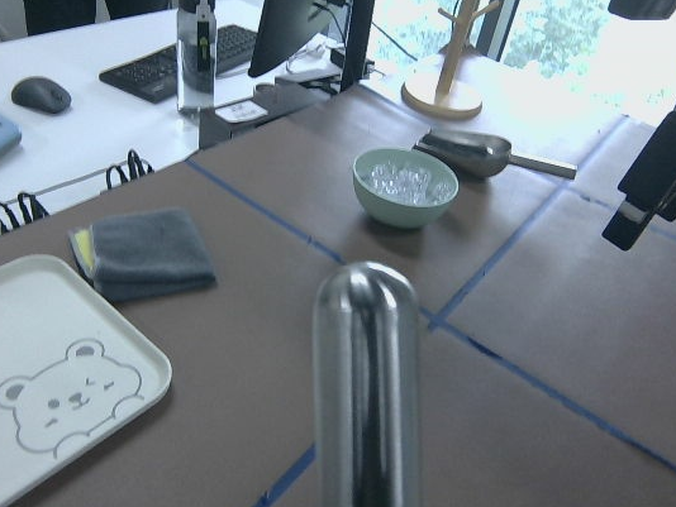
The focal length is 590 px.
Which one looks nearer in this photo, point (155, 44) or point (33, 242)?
point (33, 242)

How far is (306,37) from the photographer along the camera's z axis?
3.587ft

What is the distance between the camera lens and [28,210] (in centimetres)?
71.5

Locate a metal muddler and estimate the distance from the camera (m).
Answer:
[365, 400], 0.106 m

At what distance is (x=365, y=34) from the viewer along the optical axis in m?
1.100

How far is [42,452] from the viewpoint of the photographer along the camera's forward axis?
439mm

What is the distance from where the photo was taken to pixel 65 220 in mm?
650

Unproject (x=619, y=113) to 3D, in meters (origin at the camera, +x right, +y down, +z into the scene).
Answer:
(0.566, -0.283, 1.186)

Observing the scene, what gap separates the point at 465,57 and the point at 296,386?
3.258 ft

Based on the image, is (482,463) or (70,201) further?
(70,201)

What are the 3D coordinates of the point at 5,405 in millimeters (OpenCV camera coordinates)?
(-263, 120, 464)

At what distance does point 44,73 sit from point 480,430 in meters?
1.047

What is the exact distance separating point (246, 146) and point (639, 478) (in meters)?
0.619

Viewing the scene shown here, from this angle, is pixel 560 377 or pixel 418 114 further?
pixel 418 114

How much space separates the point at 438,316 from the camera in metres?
0.634

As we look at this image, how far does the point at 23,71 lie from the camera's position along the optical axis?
1118mm

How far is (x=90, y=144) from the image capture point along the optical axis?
0.961 meters

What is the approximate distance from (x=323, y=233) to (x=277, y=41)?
0.405m
